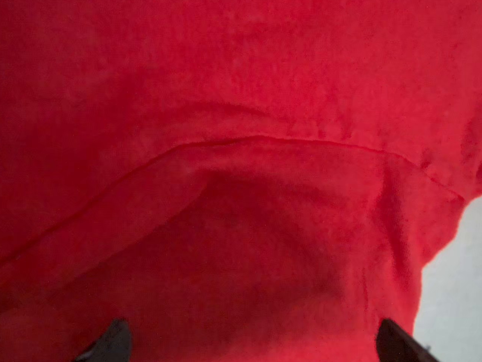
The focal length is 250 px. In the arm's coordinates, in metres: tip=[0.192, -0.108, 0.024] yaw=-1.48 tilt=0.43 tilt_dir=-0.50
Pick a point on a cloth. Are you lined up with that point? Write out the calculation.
Cloth: pixel (203, 152)
Spot straight below the gripper: (244, 313)
Gap right in the image ≈ -0.015 m
Gap up in the image ≈ 0.063 m
Image right, in the arm's axes = (cos(yaw), sin(yaw)) = (cos(-1.48), sin(-1.48)) = (0.091, -0.996)
Image up, in the arm's axes = (-sin(yaw), cos(yaw)) = (0.996, 0.091)
Move = gap right × image right + gap up × image up = -0.015 × (0.091, -0.996) + 0.063 × (0.996, 0.091) = (0.061, 0.021) m
Goal = tip + move = (0.192, -0.108) + (0.061, 0.021) = (0.253, -0.087) m
Length of the move = √(0.061² + 0.021²) = 0.065 m
Lined up (within 0.02 m)? 0.065 ≥ 0.02, so no
